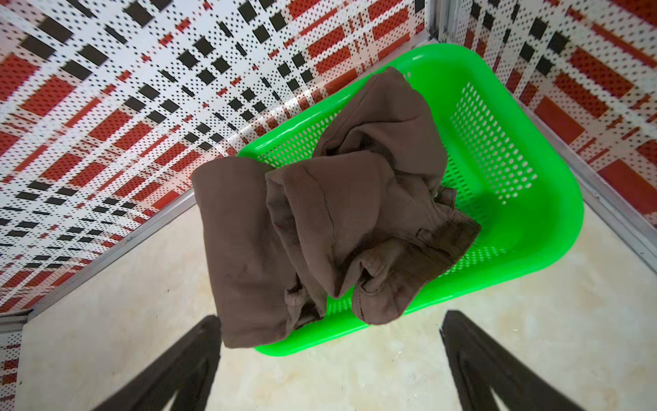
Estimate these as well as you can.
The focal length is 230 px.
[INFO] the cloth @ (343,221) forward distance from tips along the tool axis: 12.2 centimetres
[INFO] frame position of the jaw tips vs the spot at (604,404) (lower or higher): higher
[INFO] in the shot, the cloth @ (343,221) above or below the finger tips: above
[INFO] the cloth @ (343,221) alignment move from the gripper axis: right: 1.2 centimetres, down: 2.2 centimetres
